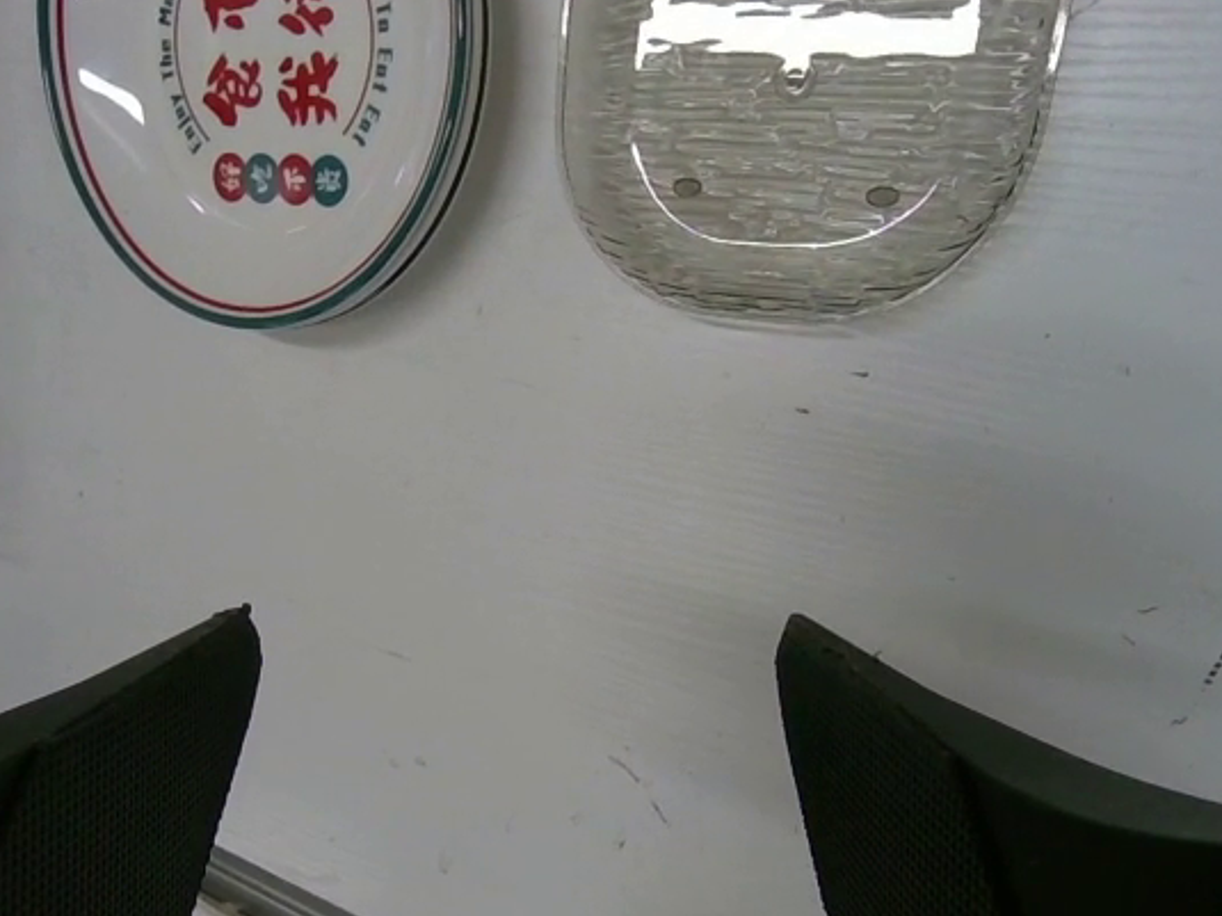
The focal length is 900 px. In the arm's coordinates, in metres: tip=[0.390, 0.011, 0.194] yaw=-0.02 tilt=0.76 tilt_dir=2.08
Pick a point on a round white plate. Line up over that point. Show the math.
Round white plate: at (266, 129)
Where the gripper would land: (764, 462)
Gap right in the picture: about -0.195 m
Gap up in the picture: about 0.116 m
Picture right, in the arm's axes = (cos(yaw), sin(yaw)) = (cos(-0.02), sin(-0.02)) = (1.000, -0.020)
Picture up, in the arm's axes = (-sin(yaw), cos(yaw)) = (0.020, 1.000)
Move = gap right * picture right + gap up * picture up = -0.195 * (1.000, -0.020) + 0.116 * (0.020, 1.000) = (-0.193, 0.120) m
Goal = tip + move = (0.390, 0.011) + (-0.193, 0.120) = (0.197, 0.131) m
Distance to move = sqrt((-0.193)^2 + 0.120^2) = 0.227 m
Lined up before the move (within 0.02 m)? 0.227 >= 0.02, so no
